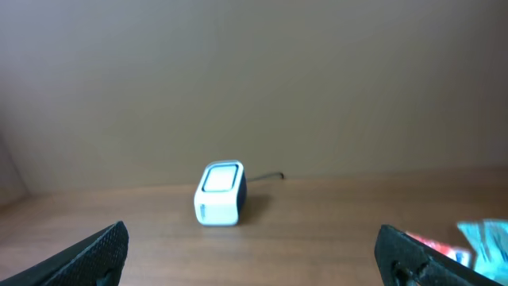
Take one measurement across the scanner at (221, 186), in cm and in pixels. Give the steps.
Physical size ≈ 14.5 cm
Endpoints: (221, 161), (221, 226)
Size in the image = 226 - 161 = 65 px
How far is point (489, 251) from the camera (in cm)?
30.1
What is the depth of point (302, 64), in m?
0.559
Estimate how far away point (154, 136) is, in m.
0.711
